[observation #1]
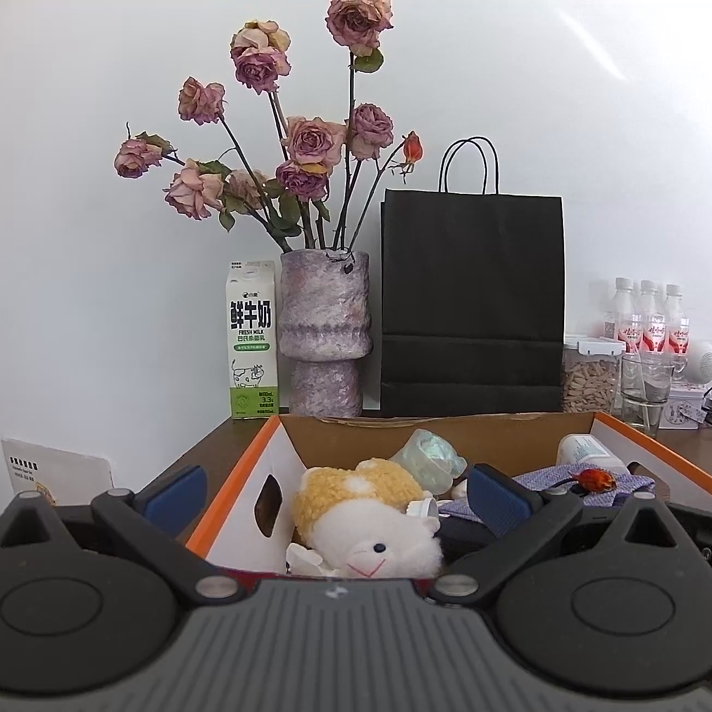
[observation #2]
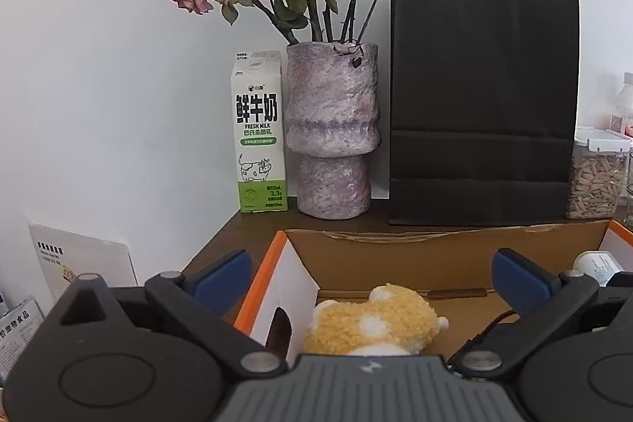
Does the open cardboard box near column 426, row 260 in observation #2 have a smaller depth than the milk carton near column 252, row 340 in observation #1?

Yes

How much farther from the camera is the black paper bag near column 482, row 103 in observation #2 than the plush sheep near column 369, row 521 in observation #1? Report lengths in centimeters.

24.4

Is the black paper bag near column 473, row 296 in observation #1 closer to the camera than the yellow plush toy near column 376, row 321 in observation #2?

No

